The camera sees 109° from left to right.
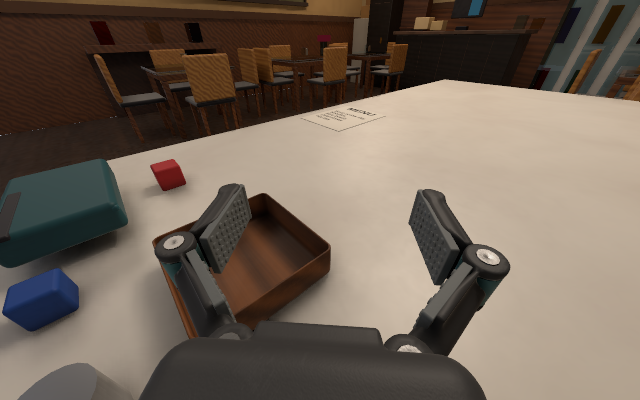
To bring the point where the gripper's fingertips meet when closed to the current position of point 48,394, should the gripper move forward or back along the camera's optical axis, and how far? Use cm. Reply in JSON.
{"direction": "forward", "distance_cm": 3.7}

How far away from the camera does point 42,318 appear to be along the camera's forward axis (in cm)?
26.6

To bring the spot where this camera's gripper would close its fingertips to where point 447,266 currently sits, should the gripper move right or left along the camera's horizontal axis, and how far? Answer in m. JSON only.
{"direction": "right", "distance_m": 0.048}

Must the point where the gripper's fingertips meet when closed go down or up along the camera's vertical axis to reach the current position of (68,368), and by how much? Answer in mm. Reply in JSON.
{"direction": "down", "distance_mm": 135}

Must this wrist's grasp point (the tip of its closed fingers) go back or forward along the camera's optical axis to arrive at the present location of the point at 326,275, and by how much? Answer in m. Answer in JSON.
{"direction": "forward", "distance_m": 0.192}

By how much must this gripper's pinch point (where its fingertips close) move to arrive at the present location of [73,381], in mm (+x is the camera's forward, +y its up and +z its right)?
(44, -140, -198)

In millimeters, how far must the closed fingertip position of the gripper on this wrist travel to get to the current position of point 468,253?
73

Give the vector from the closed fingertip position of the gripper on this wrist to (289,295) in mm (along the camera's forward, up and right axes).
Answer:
(147, -116, -43)

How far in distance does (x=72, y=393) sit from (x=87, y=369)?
1.5 cm

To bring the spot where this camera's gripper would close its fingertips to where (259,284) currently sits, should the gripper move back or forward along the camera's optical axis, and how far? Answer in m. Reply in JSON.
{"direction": "forward", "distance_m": 0.177}

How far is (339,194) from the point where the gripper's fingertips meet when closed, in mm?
359

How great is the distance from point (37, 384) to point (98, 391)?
0.157ft

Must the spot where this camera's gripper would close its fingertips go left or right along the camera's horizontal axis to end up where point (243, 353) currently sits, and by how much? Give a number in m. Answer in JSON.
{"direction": "left", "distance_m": 0.022}

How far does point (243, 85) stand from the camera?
10.551 ft

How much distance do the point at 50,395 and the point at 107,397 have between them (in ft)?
0.118

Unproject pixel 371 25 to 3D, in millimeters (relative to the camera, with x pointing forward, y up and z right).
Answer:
(4921, 3723, 1099)

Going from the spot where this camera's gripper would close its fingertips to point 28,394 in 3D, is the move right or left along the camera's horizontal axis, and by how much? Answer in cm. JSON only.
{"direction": "left", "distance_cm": 22.5}

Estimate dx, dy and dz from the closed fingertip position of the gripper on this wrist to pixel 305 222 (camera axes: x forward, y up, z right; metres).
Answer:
(0.285, -0.039, -0.032)

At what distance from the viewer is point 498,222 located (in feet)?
1.366

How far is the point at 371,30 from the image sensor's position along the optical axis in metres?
4.963
